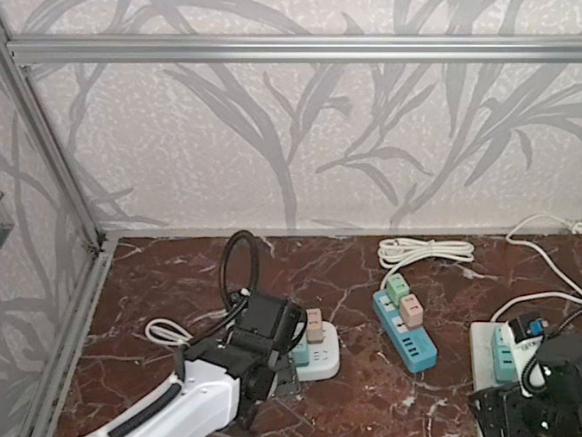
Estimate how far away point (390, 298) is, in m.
1.096
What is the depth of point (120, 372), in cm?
105.6
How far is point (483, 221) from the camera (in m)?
1.285
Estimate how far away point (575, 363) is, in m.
0.612
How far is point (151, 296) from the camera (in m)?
1.159
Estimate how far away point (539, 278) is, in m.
1.180
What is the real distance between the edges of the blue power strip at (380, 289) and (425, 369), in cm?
16.6
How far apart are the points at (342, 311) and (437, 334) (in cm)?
17.4
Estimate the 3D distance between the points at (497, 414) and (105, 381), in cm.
65.2
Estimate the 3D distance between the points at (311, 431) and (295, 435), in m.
0.026
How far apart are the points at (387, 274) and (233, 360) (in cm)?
56.0
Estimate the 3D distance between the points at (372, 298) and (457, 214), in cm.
27.7
